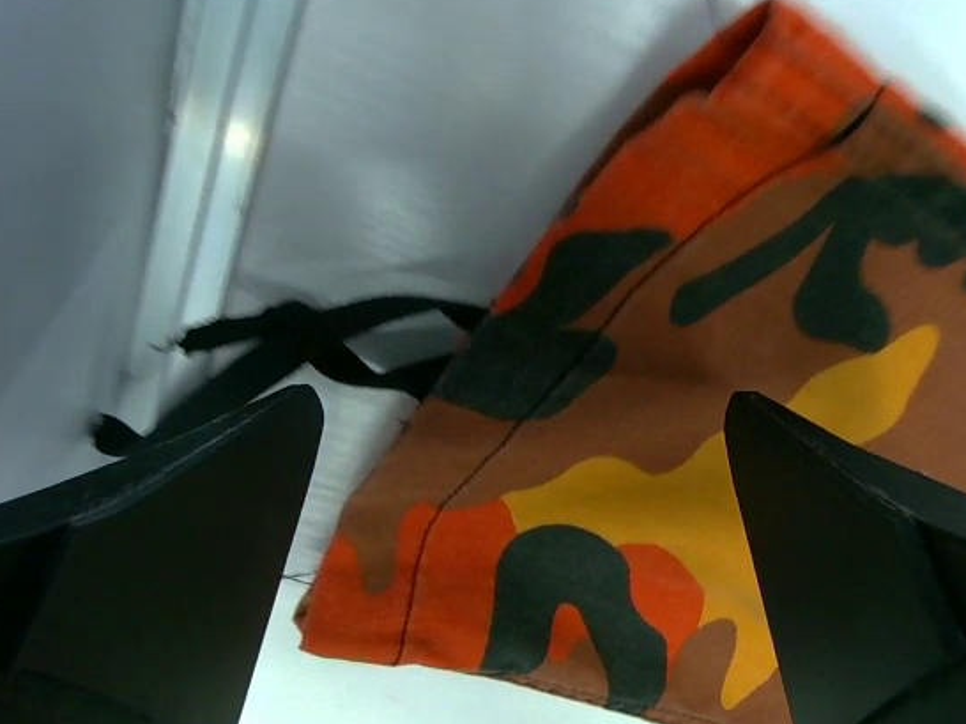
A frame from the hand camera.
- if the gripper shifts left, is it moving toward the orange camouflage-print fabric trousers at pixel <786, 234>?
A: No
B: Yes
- A
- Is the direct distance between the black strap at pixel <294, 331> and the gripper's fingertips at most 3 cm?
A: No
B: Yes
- A
